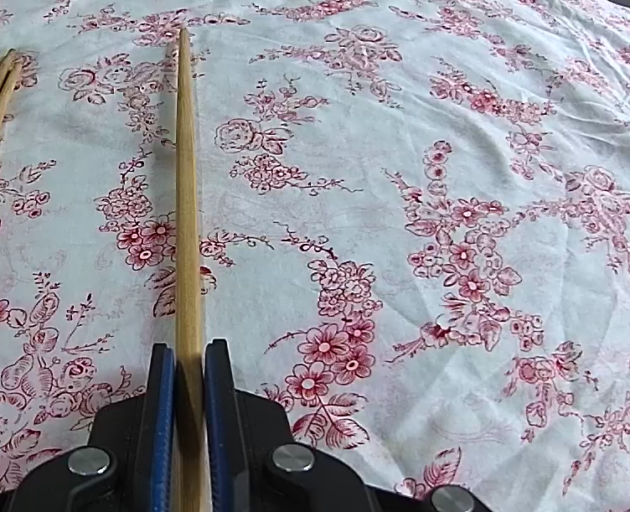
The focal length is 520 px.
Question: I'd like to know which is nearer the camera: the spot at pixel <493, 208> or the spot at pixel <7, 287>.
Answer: the spot at pixel <7, 287>

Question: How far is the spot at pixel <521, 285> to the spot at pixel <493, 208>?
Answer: 0.033m

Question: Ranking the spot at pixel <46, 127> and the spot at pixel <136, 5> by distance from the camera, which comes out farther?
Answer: the spot at pixel <136, 5>

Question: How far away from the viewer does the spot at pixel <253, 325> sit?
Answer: 0.136m

